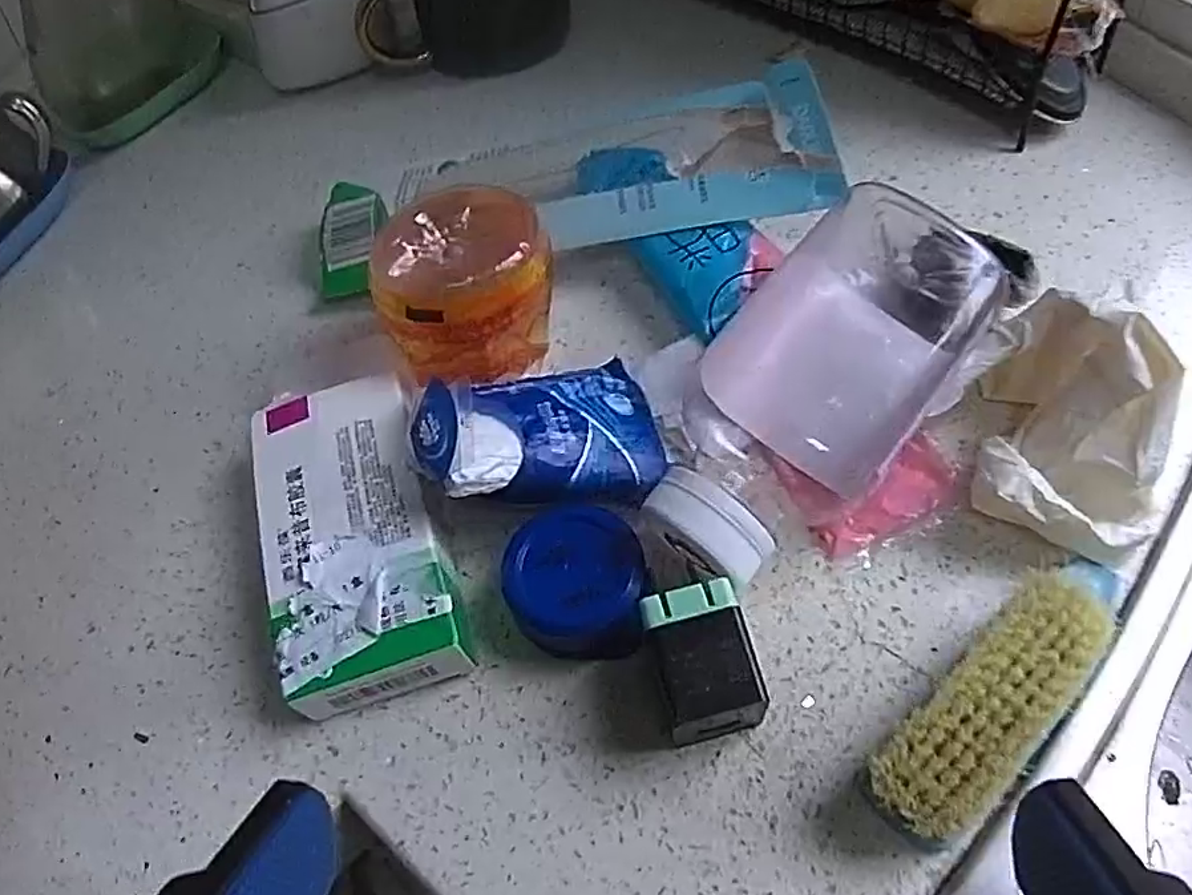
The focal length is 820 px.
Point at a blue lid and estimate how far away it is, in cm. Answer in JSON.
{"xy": [572, 576], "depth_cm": 23.1}
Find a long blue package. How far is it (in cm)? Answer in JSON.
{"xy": [669, 172], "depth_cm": 29.1}
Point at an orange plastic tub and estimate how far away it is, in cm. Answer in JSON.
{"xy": [464, 283], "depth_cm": 23.6}
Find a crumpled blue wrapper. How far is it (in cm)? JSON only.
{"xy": [541, 430], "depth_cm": 23.4}
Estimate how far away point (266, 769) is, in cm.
22.4
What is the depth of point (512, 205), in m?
0.254
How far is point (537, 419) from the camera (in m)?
0.235
